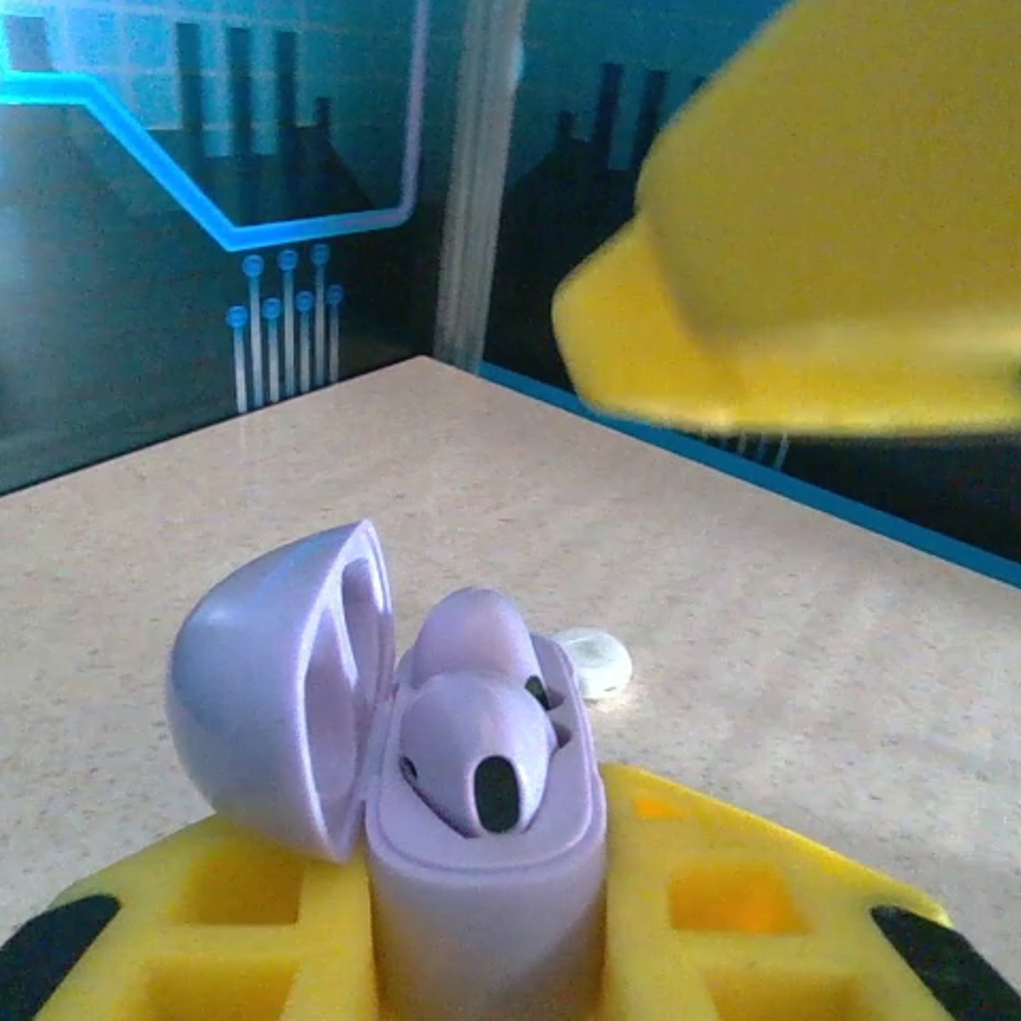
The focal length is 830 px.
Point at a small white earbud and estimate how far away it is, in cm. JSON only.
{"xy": [594, 660], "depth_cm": 46.0}
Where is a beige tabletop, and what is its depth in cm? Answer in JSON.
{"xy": [907, 703], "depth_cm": 48.6}
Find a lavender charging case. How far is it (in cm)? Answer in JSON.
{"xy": [486, 860], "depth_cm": 6.1}
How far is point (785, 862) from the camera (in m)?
0.066
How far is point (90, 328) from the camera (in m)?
0.580
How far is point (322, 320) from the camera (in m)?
0.756
